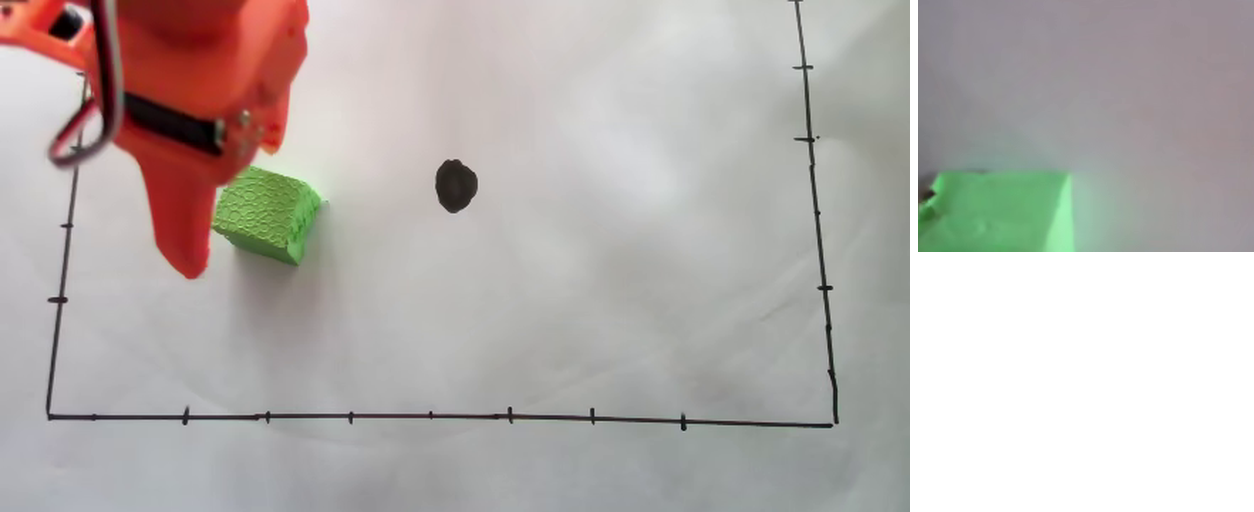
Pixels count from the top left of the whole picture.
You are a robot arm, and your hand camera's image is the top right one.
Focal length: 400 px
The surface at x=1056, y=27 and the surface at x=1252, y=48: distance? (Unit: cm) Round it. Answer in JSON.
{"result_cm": 3}
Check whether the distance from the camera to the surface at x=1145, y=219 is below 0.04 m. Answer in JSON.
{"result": false}
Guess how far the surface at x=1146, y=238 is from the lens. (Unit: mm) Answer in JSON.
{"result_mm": 93}
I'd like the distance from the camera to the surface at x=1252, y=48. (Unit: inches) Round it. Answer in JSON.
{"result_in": 3}
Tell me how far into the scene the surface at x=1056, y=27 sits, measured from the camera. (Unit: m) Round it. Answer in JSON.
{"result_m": 0.07}
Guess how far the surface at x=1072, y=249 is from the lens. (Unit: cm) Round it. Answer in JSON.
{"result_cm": 9}
